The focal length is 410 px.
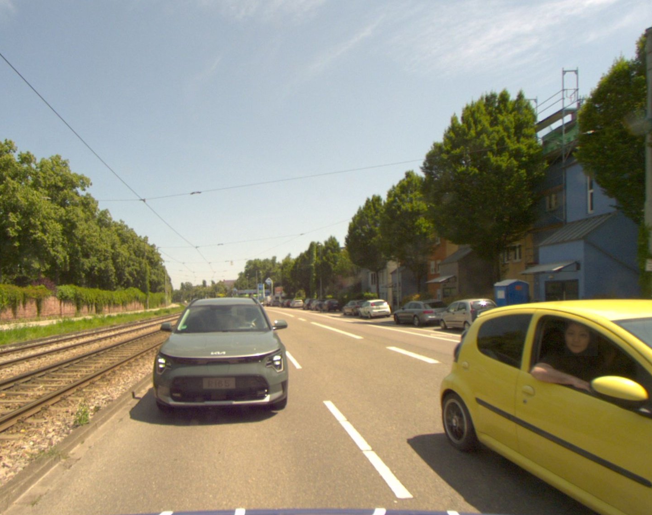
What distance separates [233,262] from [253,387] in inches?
1631

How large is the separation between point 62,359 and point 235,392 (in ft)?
31.0

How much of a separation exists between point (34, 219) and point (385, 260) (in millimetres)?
34357

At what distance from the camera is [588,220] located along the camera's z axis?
2364cm

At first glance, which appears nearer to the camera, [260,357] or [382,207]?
[260,357]

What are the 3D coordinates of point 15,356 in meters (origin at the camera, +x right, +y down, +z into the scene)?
(-10.08, 3.15, 11.42)

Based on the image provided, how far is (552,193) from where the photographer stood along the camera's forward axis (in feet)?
88.3

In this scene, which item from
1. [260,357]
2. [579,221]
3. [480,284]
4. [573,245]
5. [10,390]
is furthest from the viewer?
[480,284]

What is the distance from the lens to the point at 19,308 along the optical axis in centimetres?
2418

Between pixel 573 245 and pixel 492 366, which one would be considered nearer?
pixel 492 366

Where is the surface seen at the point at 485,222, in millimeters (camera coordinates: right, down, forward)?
(8570, -1781, 26323)

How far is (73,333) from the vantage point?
17846mm

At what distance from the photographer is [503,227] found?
2591cm

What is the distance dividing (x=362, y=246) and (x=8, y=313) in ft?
113

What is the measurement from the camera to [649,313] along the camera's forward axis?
55.2 feet

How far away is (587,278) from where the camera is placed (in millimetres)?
21557

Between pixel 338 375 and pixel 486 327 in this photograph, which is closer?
pixel 486 327

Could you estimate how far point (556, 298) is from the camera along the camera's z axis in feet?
76.4

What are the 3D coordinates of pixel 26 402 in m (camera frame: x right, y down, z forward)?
(-5.25, 2.53, 6.15)

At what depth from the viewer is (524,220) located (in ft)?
87.9

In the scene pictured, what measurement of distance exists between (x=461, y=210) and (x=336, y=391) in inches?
821

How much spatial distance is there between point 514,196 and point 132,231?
195 feet

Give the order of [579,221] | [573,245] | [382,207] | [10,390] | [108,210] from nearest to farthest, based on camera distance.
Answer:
[10,390] → [573,245] → [579,221] → [382,207] → [108,210]
